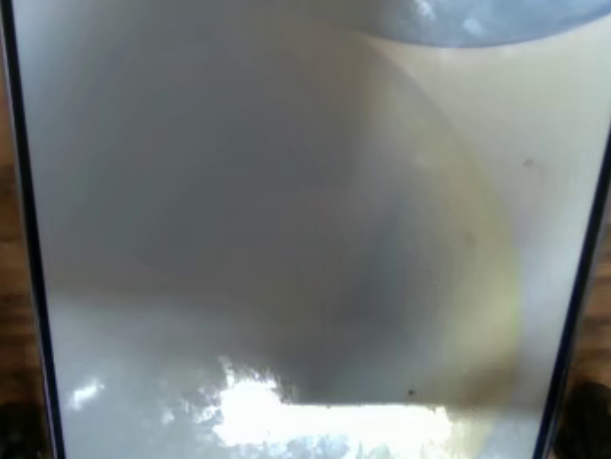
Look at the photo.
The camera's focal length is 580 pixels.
gap fingertips the phone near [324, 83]: 5.7cm
